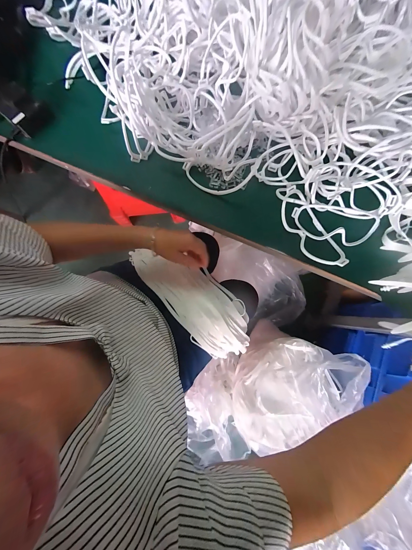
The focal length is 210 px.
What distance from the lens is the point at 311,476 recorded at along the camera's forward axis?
0.240m

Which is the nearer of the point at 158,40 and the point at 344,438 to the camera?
the point at 344,438

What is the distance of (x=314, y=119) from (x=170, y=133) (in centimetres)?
25.5

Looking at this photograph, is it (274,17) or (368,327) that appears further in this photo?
(368,327)

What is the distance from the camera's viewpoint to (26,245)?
0.287m

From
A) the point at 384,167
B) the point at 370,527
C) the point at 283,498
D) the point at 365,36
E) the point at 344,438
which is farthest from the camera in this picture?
the point at 370,527

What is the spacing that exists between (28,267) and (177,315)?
0.314m

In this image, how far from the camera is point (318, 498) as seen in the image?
22.3 cm

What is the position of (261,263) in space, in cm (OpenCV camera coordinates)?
(26.1, -5.2, 97.9)

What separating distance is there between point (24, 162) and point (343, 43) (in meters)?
1.587

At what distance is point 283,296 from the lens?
3.381 feet

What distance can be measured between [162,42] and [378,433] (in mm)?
689

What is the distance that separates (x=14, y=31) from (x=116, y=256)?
0.543 m

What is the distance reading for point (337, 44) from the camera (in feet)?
1.089

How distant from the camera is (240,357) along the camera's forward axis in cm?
87.9

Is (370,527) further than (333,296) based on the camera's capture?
No

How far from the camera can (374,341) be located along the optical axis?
744 millimetres

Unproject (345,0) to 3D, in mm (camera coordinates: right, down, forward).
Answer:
(207, -407, 307)

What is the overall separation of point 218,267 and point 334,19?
0.814m

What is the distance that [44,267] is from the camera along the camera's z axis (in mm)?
256

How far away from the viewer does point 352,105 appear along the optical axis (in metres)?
0.360

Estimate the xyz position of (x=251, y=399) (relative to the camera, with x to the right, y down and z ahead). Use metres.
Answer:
(0.158, 0.434, 0.719)

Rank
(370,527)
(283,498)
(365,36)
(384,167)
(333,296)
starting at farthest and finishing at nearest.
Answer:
(333,296)
(370,527)
(384,167)
(365,36)
(283,498)
